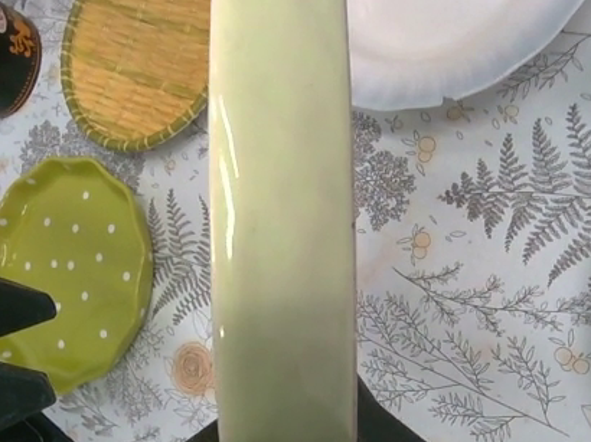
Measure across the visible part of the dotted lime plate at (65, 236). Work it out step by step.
Real span ≈ 18.9 cm
Opposite edges: (55, 159), (81, 384)
Span in the image = sqrt((81 - 55)^2 + (384 - 159)^2) = 226 px
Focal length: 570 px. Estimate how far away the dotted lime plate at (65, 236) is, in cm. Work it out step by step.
Distance from the camera = focal length * real span / span in the image = 570 * 18.9 / 226 = 47.7 cm
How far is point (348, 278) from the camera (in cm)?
6.8
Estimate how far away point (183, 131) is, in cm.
43.8
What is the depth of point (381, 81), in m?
0.328
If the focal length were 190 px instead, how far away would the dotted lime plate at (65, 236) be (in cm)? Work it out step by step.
Distance from the camera = focal length * real span / span in the image = 190 * 18.9 / 226 = 15.9 cm
